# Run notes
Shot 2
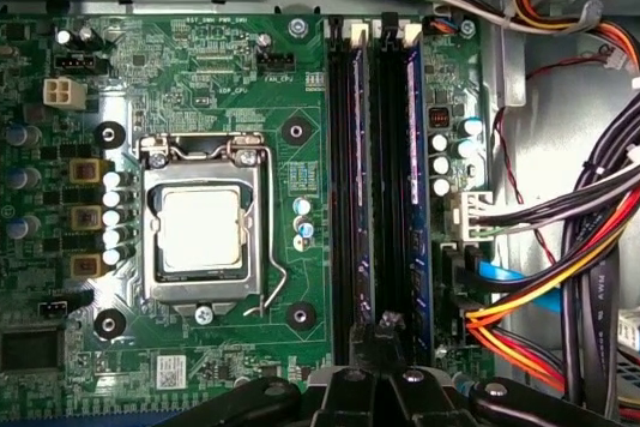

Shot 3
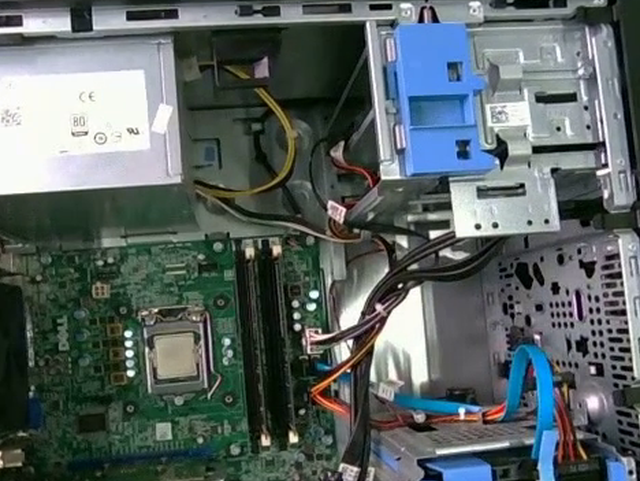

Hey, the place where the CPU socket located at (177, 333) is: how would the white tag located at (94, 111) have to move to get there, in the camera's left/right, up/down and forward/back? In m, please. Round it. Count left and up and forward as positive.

(-0.02, -0.13, 0.13)

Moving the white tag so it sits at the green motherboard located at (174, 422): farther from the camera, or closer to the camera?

farther

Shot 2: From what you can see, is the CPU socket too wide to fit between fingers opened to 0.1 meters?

No

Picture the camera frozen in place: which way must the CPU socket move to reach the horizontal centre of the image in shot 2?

right

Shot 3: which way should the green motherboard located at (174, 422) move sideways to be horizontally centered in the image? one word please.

right

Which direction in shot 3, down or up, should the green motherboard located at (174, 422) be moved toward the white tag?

up

